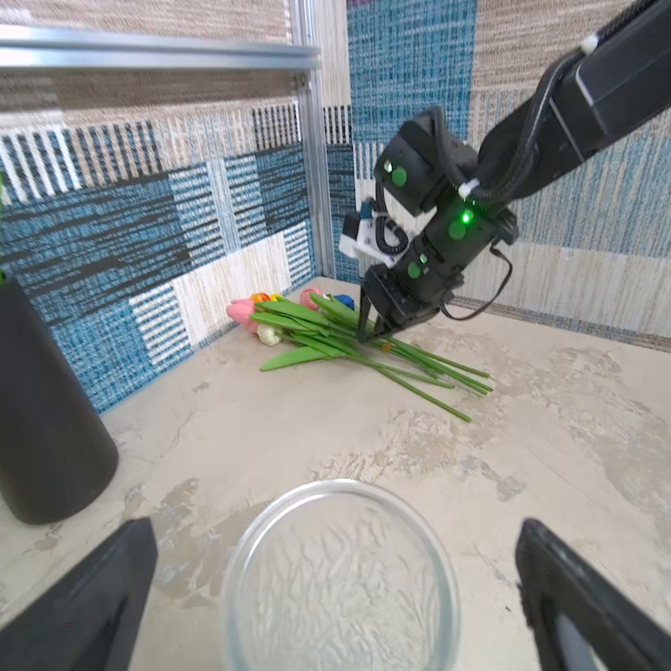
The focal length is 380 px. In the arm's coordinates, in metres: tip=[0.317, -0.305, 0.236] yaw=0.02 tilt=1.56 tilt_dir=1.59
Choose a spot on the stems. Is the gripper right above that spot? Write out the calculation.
Stems: pixel (419, 363)
Going straight down, the gripper lands: below the image
Error right in the image ≈ 0.107 m
Error up in the image ≈ 0.370 m
Image right, in the arm's axes = (cos(yaw), sin(yaw)) = (cos(0.02), sin(0.02)) = (1.000, 0.020)
Image up, in the arm's axes = (-sin(yaw), cos(yaw)) = (-0.020, 1.000)
Move = error right · image right + error up · image up = 0.107 · (1.000, 0.020) + 0.370 · (-0.020, 1.000) = (0.100, 0.372) m
New position = tip + move = (0.317, -0.305) + (0.100, 0.372) = (0.417, 0.067) m
Distance to move = √(0.100² + 0.372²) = 0.385 m
Lined up (within 0.02 m)? 0.385 ≥ 0.02, so no
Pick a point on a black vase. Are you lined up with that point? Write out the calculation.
Black vase: pixel (6, 395)
Going straight down, the gripper lands: below the image
Error right in the image ≈ -0.266 m
Error up in the image ≈ 0.189 m
Image right, in the arm's axes = (cos(yaw), sin(yaw)) = (cos(0.02), sin(0.02)) = (1.000, 0.020)
Image up, in the arm's axes = (-sin(yaw), cos(yaw)) = (-0.020, 1.000)
Move = error right · image right + error up · image up = -0.266 · (1.000, 0.020) + 0.189 · (-0.020, 1.000) = (-0.270, 0.184) m
New position = tip + move = (0.317, -0.305) + (-0.270, 0.184) = (0.047, -0.121) m
Distance to move = √((-0.270)² + 0.184²) = 0.327 m
Lined up (within 0.02 m)? 0.327 ≥ 0.02, so no
